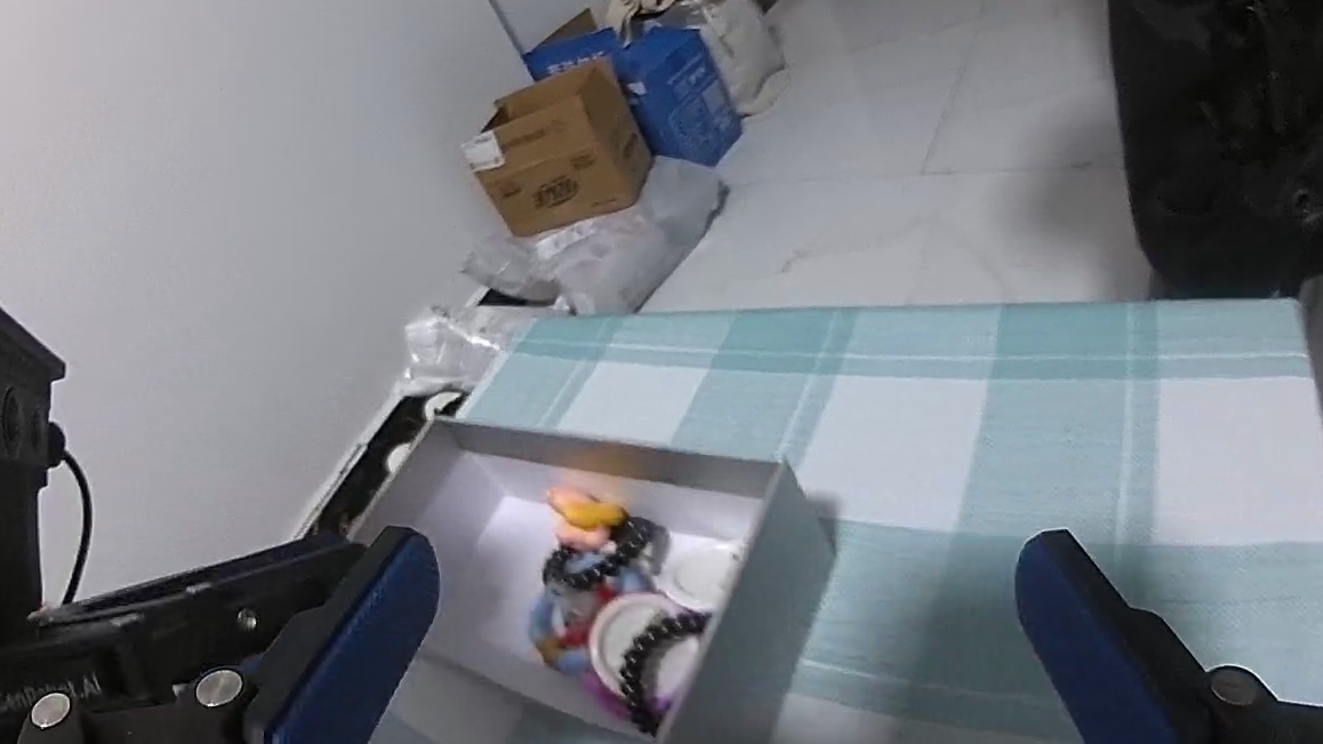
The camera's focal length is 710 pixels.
[INFO] the box @ x=562, y=154 width, estimated (centimeters): 28.9
[INFO] the plastic bag @ x=607, y=263 ↔ the box @ x=562, y=154 distance (centimeters): 20.5
